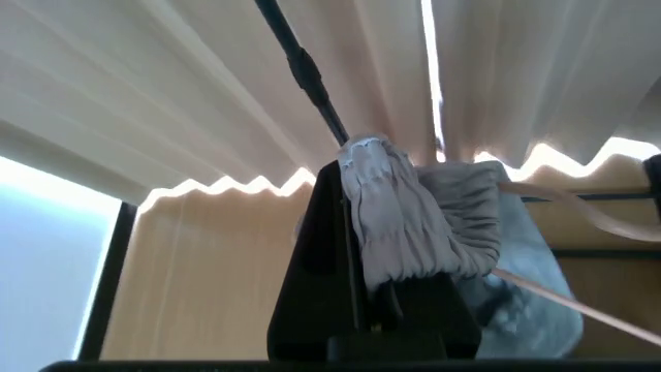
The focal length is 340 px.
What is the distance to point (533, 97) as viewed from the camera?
0.764 meters

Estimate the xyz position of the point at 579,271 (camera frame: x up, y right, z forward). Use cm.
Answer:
(-25.6, 73.6, 96.8)

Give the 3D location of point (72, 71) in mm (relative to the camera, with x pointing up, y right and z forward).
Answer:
(240, -545, 728)

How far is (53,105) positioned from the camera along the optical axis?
2.695 ft

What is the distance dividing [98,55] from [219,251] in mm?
1051

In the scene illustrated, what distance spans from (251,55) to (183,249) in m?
1.259

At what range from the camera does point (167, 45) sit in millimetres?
681

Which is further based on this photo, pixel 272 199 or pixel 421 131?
pixel 272 199

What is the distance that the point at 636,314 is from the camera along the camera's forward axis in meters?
0.899

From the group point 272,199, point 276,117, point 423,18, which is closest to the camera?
point 423,18

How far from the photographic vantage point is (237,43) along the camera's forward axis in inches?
25.47

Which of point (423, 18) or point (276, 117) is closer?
point (423, 18)

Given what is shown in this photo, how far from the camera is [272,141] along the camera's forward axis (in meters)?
1.041

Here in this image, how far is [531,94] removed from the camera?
75.6 cm

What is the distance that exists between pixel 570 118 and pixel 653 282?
52.0cm

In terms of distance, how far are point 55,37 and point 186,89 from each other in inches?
9.90

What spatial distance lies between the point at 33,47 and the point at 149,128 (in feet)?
1.081

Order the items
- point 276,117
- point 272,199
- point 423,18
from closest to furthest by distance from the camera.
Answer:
point 423,18 < point 276,117 < point 272,199

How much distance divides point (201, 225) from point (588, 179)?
1.556 metres

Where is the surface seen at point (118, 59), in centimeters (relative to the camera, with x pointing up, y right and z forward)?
(25.9, -43.4, 70.7)

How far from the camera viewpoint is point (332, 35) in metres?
0.619

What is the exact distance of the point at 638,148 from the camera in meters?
0.948
